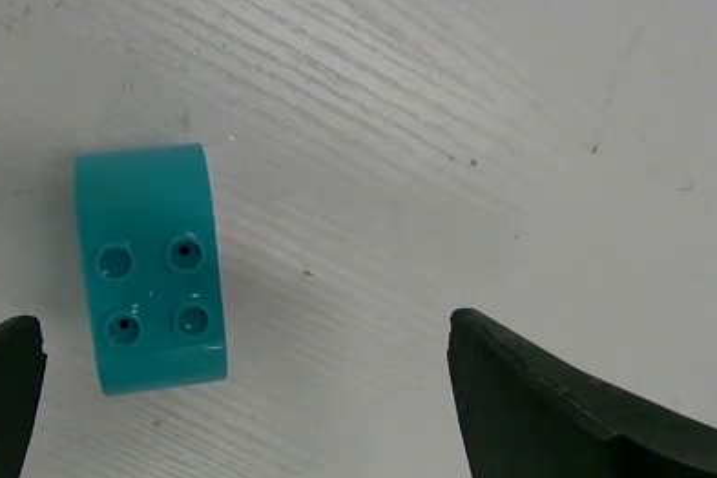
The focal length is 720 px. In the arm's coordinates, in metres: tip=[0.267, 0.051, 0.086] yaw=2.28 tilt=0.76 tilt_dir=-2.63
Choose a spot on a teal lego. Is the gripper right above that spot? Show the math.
Teal lego: at (143, 201)
Where the gripper would land: (229, 302)
Error right in the image ≈ -0.020 m
Error up in the image ≈ 0.025 m
Image right, in the arm's axes = (cos(yaw), sin(yaw)) = (cos(2.28), sin(2.28)) = (-0.651, 0.759)
Image up, in the arm's axes = (-sin(yaw), cos(yaw)) = (-0.759, -0.651)
Move = error right * image right + error up * image up = -0.020 * (-0.651, 0.759) + 0.025 * (-0.759, -0.651) = (-0.006, -0.031) m
Goal = tip + move = (0.267, 0.051) + (-0.006, -0.031) = (0.261, 0.020) m
Distance to move = sqrt((-0.006)^2 + (-0.031)^2) = 0.032 m
Lined up (within 0.02 m)? 0.032 >= 0.02, so no
